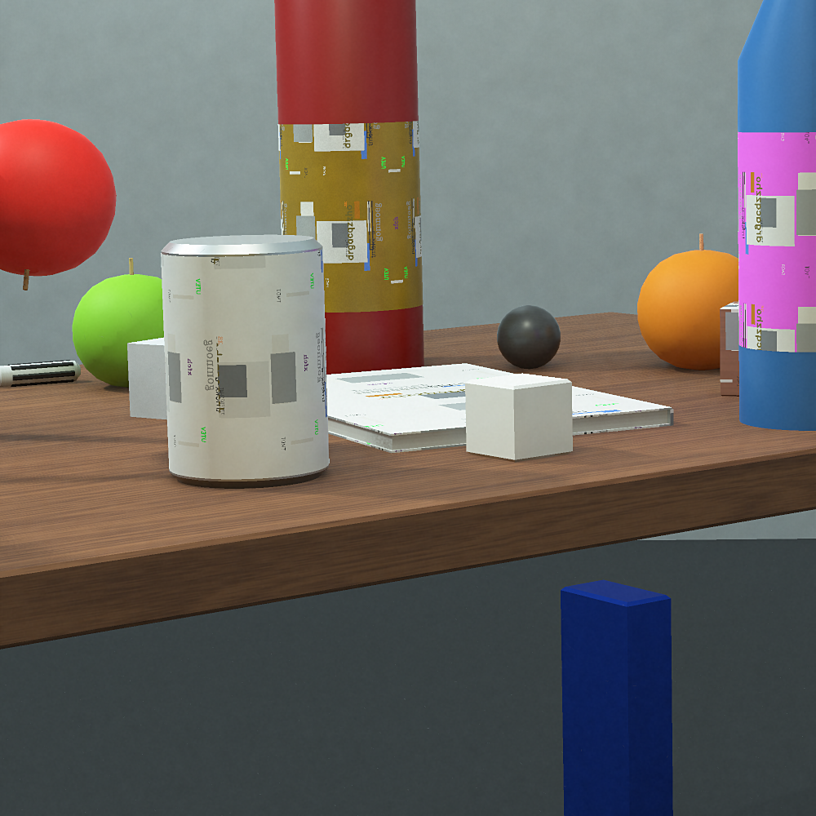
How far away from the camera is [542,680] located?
3612 mm

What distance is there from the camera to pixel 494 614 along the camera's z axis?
4.069 meters

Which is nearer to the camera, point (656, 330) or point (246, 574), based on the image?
point (246, 574)

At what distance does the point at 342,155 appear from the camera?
4.767ft

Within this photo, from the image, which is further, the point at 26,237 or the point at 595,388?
the point at 595,388

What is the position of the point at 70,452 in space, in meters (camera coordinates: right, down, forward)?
(-0.169, 0.022, 1.195)

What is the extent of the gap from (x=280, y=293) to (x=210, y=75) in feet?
11.849

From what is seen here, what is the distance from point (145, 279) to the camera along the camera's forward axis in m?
1.428

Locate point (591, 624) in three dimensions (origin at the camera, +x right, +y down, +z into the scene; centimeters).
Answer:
(20.4, 24.1, 265.9)

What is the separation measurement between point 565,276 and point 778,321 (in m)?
3.421

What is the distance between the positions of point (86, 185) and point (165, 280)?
101mm

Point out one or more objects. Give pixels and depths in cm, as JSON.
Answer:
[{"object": "ball", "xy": [529, 337], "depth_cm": 146.7}, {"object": "cube", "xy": [519, 417], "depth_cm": 112.8}]

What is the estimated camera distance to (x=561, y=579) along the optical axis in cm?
433.2

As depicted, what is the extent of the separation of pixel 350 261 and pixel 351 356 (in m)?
0.058

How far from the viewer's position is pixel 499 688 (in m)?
3.574

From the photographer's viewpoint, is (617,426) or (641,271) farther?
(641,271)

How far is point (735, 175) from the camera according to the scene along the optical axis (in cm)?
456.8

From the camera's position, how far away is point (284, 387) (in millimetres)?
1071
